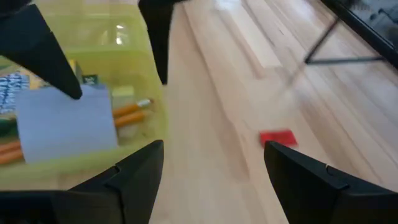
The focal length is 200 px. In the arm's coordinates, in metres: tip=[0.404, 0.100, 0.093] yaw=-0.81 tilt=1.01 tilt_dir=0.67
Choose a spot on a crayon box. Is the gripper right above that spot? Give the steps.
Crayon box: pixel (12, 87)
Going straight down, the gripper lands at: (192, 200)
Gap right in the image ≈ -0.190 m
Gap up in the image ≈ 0.094 m
Image right, in the arm's axes = (cos(yaw), sin(yaw)) = (cos(-0.81), sin(-0.81)) = (0.689, -0.724)
Image up, in the arm's axes = (-sin(yaw), cos(yaw)) = (0.724, 0.689)
Move = gap right · image right + gap up · image up = -0.190 · (0.689, -0.724) + 0.094 · (0.724, 0.689) = (-0.063, 0.202) m
Target = tip + move = (0.404, 0.100) + (-0.063, 0.202) = (0.341, 0.302) m
Length of the move = √((-0.063)² + 0.202²) = 0.212 m
Lined up (within 0.02 m)? 0.212 ≥ 0.02, so no
